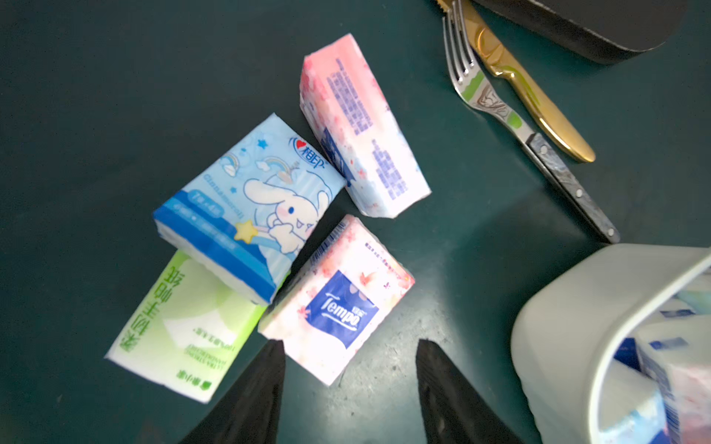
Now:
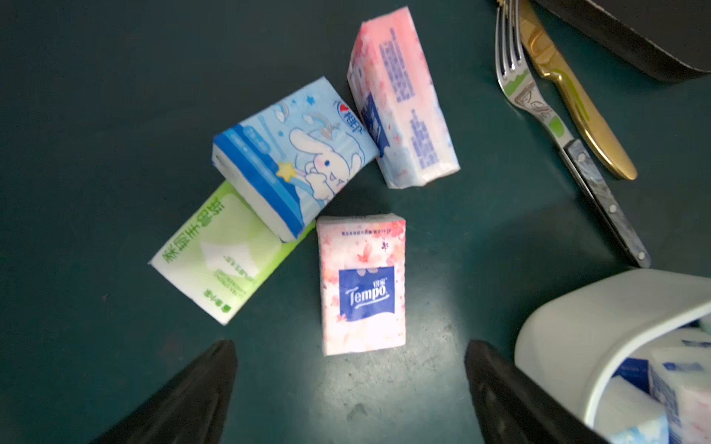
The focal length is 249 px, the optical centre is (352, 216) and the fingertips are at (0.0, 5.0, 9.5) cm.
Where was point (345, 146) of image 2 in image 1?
[308, 185]
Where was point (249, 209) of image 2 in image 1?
[212, 274]
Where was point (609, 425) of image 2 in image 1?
[611, 412]
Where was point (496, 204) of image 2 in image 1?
[471, 209]
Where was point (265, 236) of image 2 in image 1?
[236, 298]
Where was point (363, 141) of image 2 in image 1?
[327, 175]
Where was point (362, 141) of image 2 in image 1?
[326, 176]
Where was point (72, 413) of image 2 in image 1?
out of view
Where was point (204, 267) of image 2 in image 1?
[172, 346]
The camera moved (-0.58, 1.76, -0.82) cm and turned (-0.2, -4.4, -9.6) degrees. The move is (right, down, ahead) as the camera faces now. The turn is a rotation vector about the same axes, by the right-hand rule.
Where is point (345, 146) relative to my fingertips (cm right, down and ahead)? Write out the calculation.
Same point in image 1: (308, 185)
Lens distortion: small, but non-square pixels can throw off triangulation
Depth: about 12.8 cm
Right of the camera: about -0.4 cm
Down from the camera: about -3.4 cm
From the fingertips = (right, down, depth) - fingertips = (-0.4, -3.4, 12.8) - (0.0, 5.0, 9.5) = (-0.4, -8.4, 3.3) cm
Would the fingertips close on that exact spot? no
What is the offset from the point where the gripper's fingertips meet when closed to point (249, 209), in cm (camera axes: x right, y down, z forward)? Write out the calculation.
Same point in image 1: (212, 274)
Lens distortion: small, but non-square pixels can throw off triangulation
Depth: about 13.1 cm
Right of the camera = (x - centre x) * depth / focal length = (249 - 352) * 13.1 / 249 = -5.4 cm
Down from the camera = (y - centre y) * depth / focal length = (209 - 216) * 13.1 / 249 = -0.4 cm
From the fingertips = (right, down, depth) - fingertips = (-5.4, -0.4, 13.1) - (0.0, 5.0, 9.5) = (-5.4, -5.4, 3.6) cm
Would the fingertips close on that exact spot? no
